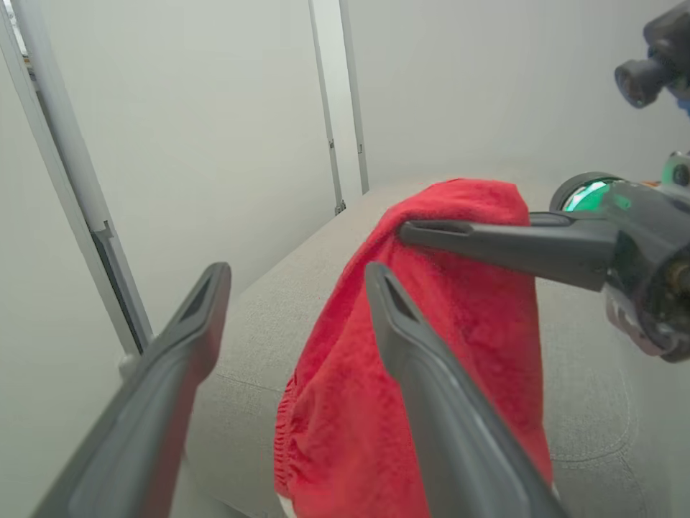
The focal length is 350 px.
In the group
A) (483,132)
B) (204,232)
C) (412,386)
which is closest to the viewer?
(412,386)

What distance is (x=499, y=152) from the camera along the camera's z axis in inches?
46.39

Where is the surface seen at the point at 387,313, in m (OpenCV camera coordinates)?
(0.009, 0.012, 0.081)

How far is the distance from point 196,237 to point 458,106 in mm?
912

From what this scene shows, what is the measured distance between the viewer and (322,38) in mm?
1192

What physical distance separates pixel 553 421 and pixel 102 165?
754 mm

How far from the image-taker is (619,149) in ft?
3.455

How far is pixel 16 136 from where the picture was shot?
0.468 meters

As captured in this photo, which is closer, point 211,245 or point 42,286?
point 42,286

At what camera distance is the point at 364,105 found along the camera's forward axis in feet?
4.170

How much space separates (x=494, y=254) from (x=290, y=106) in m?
1.183

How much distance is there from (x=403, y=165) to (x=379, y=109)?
21.8cm

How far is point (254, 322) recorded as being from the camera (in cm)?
49.9

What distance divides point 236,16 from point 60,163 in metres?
0.647

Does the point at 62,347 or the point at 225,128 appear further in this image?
the point at 225,128

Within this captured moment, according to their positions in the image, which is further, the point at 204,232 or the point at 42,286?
the point at 204,232

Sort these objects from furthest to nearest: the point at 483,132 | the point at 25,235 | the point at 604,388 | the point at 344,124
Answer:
the point at 344,124
the point at 483,132
the point at 25,235
the point at 604,388

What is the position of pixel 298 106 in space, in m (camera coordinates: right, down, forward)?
(-0.165, -0.545, 1.225)

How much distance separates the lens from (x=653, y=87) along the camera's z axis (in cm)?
12.3

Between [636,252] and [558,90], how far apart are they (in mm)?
1149

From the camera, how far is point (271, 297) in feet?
1.814

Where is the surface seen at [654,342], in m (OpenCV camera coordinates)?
(0.108, 0.029, 0.130)

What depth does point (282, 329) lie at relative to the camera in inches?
18.54
